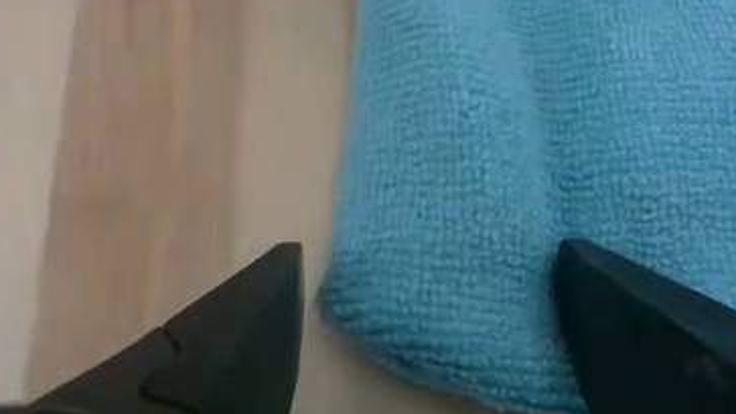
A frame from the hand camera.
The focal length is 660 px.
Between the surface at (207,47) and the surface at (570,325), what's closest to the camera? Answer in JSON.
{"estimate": "surface at (570,325)"}
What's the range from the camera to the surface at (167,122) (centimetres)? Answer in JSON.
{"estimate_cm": 13}
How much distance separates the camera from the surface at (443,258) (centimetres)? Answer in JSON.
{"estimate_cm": 11}
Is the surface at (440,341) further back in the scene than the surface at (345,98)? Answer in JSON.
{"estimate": false}
